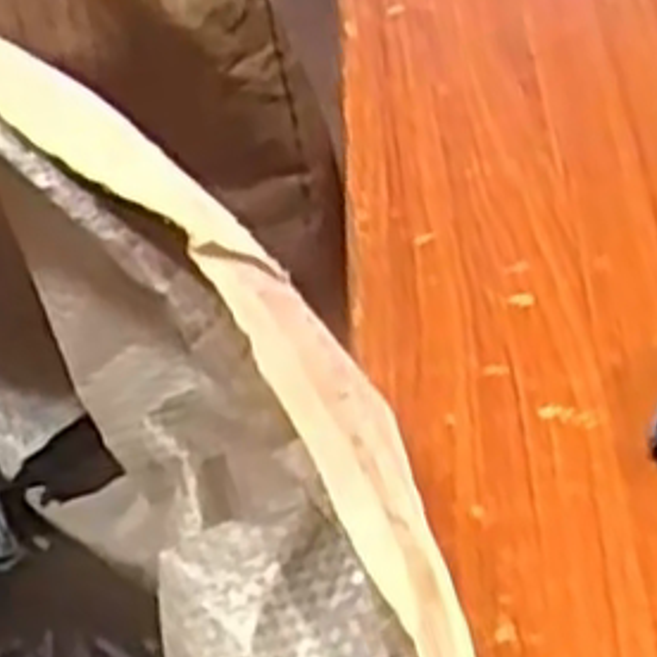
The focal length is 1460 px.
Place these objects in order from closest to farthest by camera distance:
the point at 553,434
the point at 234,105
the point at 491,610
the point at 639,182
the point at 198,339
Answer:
the point at 198,339 → the point at 491,610 → the point at 553,434 → the point at 639,182 → the point at 234,105

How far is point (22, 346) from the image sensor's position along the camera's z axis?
597 millimetres

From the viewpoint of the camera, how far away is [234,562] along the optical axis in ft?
1.356

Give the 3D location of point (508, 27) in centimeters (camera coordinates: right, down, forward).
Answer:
(8.2, -13.7, 65.7)

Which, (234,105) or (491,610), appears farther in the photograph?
(234,105)

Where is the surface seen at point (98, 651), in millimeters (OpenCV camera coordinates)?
(-89, 126, 589)

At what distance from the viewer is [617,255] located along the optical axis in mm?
547

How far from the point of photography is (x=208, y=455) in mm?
449

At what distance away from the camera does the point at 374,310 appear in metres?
0.540

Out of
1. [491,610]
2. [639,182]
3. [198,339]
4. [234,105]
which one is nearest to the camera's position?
[198,339]

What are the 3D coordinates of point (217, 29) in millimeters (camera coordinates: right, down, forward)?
(-57, -154, 757)

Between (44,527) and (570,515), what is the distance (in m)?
0.218

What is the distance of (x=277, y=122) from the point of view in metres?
0.829

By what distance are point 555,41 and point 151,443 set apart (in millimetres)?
305

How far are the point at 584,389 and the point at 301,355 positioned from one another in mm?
162

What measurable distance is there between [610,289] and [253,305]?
0.669ft

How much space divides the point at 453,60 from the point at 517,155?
6.3 cm

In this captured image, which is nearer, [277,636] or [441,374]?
[277,636]

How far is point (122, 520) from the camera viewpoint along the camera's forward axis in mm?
554

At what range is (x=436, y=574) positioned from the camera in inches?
15.06

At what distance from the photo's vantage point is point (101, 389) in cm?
47.9

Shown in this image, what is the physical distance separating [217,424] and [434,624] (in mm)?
114

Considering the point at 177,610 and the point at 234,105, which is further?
the point at 234,105
